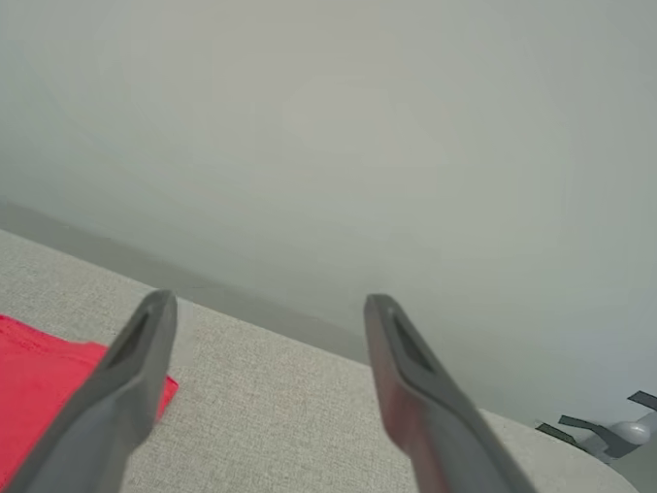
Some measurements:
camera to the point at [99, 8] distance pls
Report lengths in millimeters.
The point at [99, 8] sits about 415 millimeters away.
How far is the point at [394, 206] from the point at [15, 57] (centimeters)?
Approximately 43.2 centimeters.
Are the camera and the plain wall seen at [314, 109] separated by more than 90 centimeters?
no
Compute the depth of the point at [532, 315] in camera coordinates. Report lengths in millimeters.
Roughly 537 millimeters from the viewpoint.
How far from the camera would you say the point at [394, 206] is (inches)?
The camera is 19.1 inches from the point at [394, 206].
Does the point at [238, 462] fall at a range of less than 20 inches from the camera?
yes
